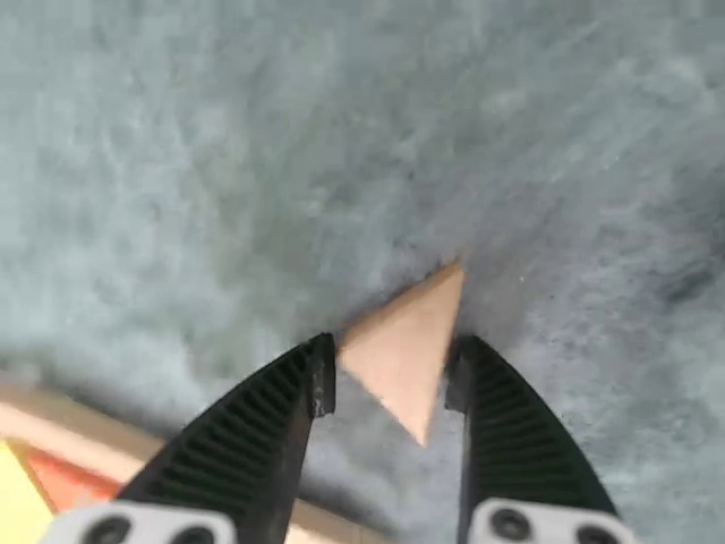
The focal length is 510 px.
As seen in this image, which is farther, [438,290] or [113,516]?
[438,290]

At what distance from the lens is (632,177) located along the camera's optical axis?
10.2 centimetres

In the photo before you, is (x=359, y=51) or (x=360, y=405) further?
(x=360, y=405)

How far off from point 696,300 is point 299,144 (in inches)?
3.60

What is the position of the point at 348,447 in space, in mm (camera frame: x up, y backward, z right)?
(-46, -134, -6)

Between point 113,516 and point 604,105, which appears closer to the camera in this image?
point 113,516

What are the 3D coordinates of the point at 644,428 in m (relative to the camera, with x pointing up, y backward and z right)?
(-0.038, -0.125, 0.066)

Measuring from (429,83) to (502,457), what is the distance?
70mm

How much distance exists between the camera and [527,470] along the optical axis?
0.086 metres

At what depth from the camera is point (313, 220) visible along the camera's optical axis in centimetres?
11.1

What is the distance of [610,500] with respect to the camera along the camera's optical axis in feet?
0.266

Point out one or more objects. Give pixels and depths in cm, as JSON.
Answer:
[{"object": "tan triangle", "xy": [407, 333], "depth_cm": 11.2}]

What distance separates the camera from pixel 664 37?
0.304 feet

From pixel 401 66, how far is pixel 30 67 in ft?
0.249

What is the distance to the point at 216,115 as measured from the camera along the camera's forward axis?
0.105 m

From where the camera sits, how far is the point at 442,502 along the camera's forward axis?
0.457 ft

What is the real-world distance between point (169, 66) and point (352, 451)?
0.329ft

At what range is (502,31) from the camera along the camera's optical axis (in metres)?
0.094
